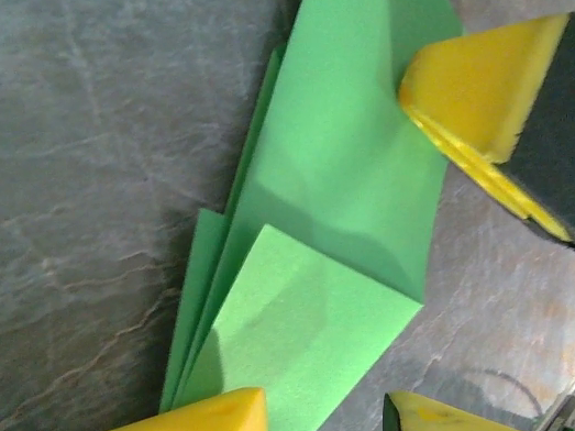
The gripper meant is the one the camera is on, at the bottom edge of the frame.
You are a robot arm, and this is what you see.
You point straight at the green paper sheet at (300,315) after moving 0.5 cm left and 1.8 cm up.
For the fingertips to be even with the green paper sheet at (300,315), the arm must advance 1.1 cm.
